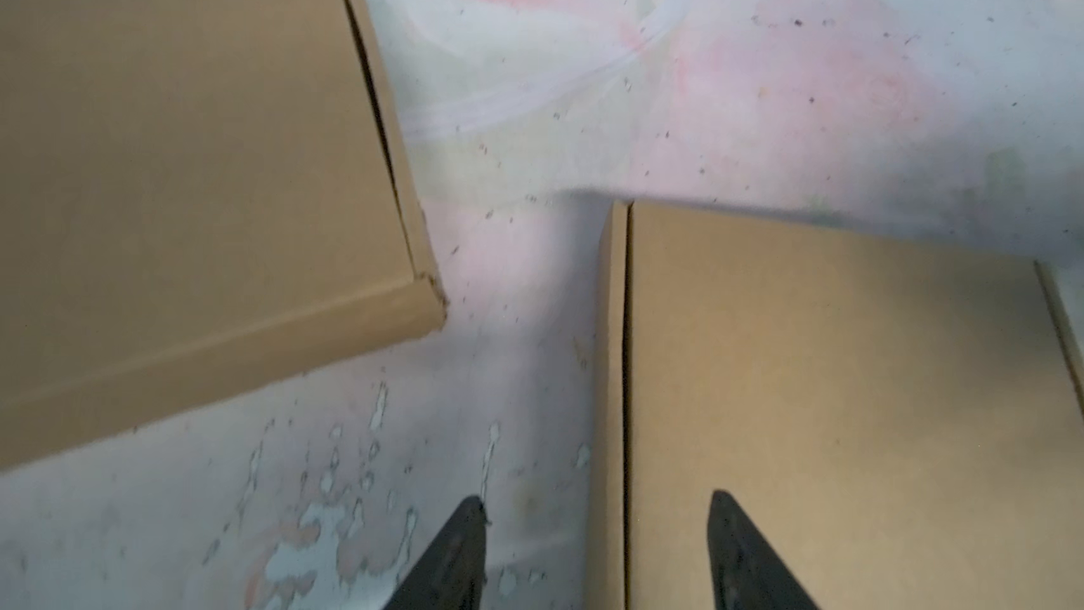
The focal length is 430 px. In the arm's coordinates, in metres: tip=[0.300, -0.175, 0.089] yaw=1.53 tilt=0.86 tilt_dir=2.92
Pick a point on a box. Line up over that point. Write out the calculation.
Box: pixel (217, 251)
Going straight down, the gripper lands at: (544, 484)
Offset right in the picture ≈ -0.112 m
Offset up in the picture ≈ 0.068 m
Picture right, in the arm's axes = (cos(yaw), sin(yaw)) = (cos(1.53), sin(1.53)) = (0.041, 0.999)
Picture up, in the arm's axes = (-sin(yaw), cos(yaw)) = (-0.999, 0.041)
Move = offset right × picture right + offset up × picture up = -0.112 × (0.041, 0.999) + 0.068 × (-0.999, 0.041) = (-0.073, -0.109) m
New position = tip + move = (0.300, -0.175) + (-0.073, -0.109) = (0.227, -0.284) m
Distance to move = √((-0.073)² + (-0.109)²) = 0.131 m
Lined up to begin with (within 0.02 m)? 0.131 ≥ 0.02, so no
